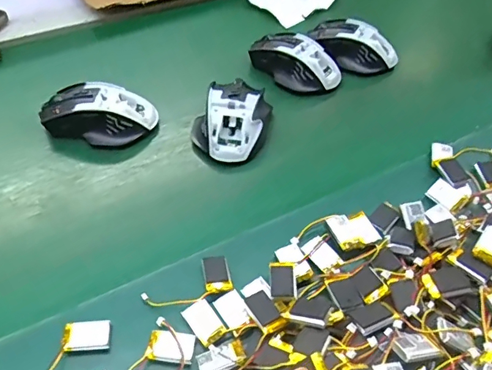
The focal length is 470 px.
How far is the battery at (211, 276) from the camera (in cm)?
35.5
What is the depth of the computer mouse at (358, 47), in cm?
58.2
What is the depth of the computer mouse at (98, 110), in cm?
48.1
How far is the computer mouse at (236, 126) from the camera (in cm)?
48.2
